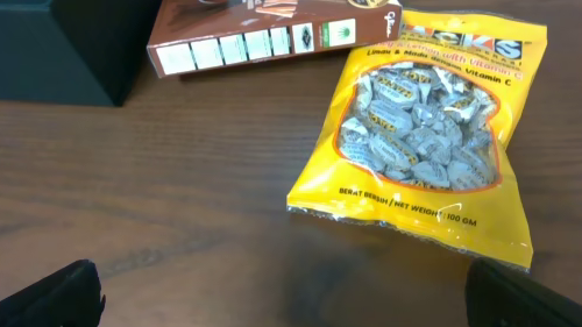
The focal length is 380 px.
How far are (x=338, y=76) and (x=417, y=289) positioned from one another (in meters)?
0.135

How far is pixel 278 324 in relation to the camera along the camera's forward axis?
0.175m

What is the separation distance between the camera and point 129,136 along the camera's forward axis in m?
0.226

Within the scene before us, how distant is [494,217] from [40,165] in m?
0.245

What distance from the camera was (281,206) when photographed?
202 millimetres

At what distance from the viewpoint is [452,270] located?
7.26 inches

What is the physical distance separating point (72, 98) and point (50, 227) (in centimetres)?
8.2

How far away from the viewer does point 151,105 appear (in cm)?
23.7

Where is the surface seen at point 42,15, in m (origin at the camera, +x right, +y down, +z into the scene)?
(-0.119, -0.070, 0.172)

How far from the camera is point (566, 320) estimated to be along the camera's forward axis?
0.217ft

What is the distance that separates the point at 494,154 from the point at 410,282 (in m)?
0.074

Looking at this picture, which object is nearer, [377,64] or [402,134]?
[402,134]

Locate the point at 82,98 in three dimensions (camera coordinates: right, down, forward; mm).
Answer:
(-131, -41, 229)

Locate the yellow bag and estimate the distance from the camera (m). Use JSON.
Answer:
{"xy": [427, 133], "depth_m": 0.192}

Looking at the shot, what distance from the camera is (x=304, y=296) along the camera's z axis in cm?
18.0

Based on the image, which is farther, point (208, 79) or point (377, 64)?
point (208, 79)

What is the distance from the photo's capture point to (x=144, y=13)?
0.839 feet

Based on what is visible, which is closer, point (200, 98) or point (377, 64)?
point (377, 64)
